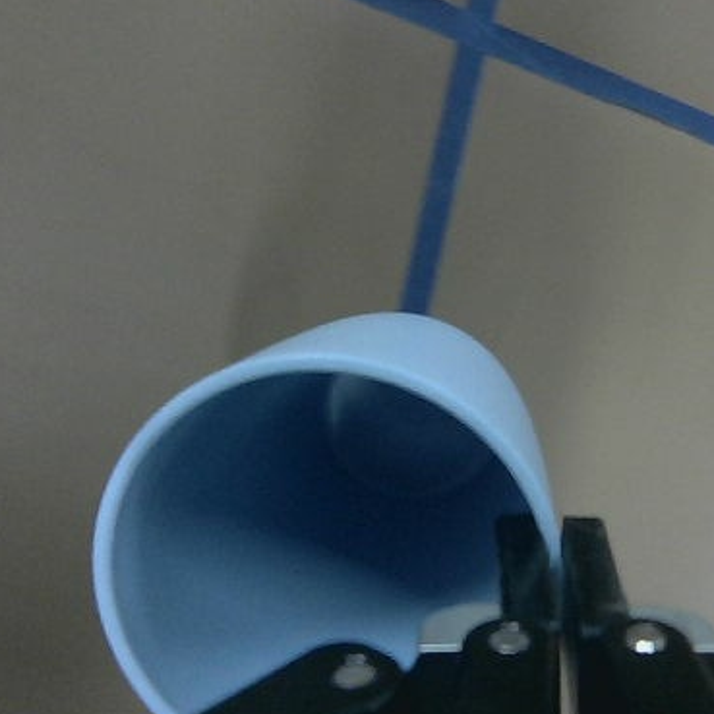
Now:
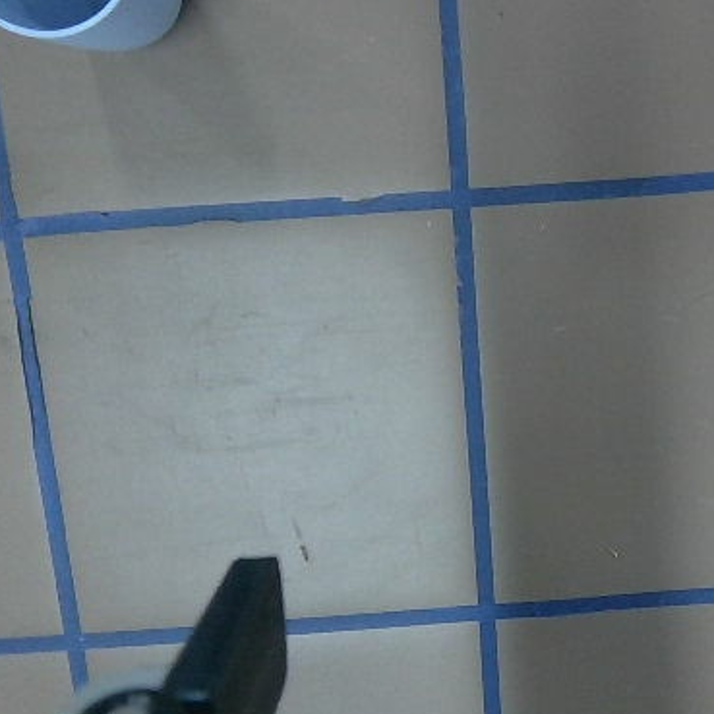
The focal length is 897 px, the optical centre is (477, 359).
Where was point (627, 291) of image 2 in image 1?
out of view
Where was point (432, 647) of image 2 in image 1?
out of view
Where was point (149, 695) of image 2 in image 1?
on the gripper
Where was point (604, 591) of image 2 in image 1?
out of view
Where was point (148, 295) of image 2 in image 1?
out of view
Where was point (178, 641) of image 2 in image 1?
out of view
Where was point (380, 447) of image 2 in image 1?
out of view
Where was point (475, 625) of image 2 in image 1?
out of view
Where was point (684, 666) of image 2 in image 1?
out of view
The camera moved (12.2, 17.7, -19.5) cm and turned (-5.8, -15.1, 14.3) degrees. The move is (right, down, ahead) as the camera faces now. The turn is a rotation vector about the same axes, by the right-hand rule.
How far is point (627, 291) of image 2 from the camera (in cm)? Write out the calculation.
Same point in image 1: out of view, so can't triangulate
Estimated depth: about 49.3 cm
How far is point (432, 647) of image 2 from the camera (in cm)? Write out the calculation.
Same point in image 1: out of view, so can't triangulate
Estimated depth: about 51.3 cm
